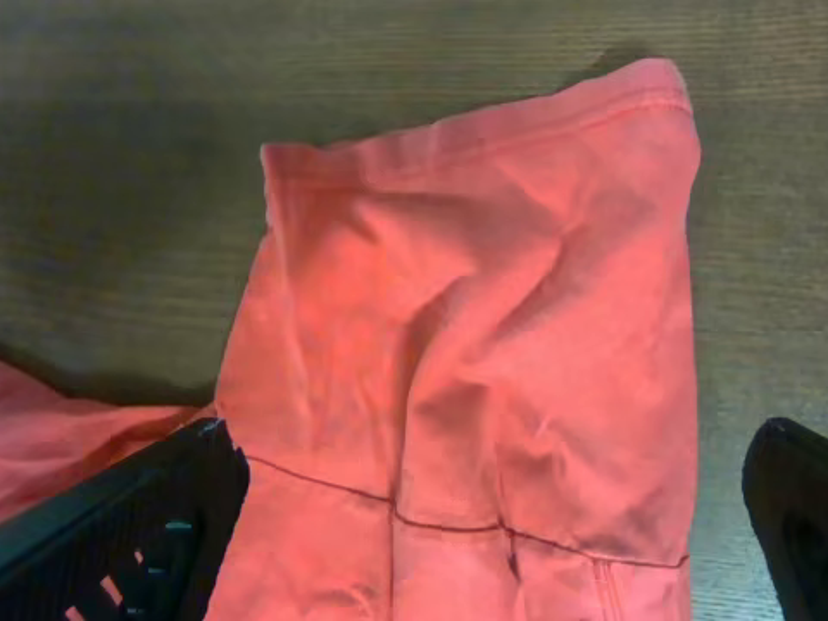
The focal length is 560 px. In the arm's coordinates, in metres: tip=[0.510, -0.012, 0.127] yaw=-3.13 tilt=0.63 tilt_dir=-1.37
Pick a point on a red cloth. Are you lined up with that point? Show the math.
Red cloth: pixel (456, 404)
Going straight down, the gripper lands at: (535, 461)
Error right in the picture ≈ -0.031 m
Error up in the picture ≈ 0.020 m
Picture right, in the arm's axes = (cos(yaw), sin(yaw)) = (cos(-3.13), sin(-3.13)) = (-1.000, -0.012)
Picture up, in the arm's axes = (-sin(yaw), cos(yaw)) = (0.012, -1.000)
Move = error right · picture right + error up · picture up = -0.031 · (-1.000, -0.012) + 0.020 · (0.012, -1.000) = (0.031, -0.020) m
Goal = tip + move = (0.510, -0.012) + (0.031, -0.020) = (0.541, -0.032) m
Length of the move = √(0.031² + (-0.020)²) = 0.037 m
Lined up (within 0.02 m)? 0.037 ≥ 0.02, so no
